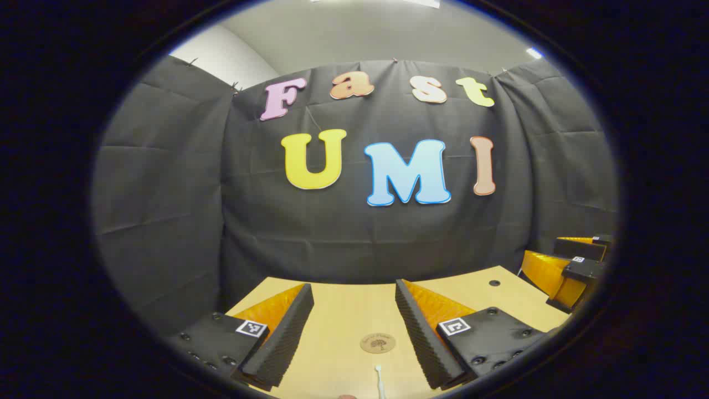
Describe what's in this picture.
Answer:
A fisheye view of a gripper's open jaws over a light wooden table, with black cloth behind it carrying colourful letters that spell "Fast UMI".
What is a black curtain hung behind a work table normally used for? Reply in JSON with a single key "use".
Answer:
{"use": "blocking off the background or screening the area"}
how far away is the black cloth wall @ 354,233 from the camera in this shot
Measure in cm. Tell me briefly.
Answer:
68.8 cm.
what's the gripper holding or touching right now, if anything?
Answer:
Nothing, the jaws are empty
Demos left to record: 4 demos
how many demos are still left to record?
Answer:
4 demos
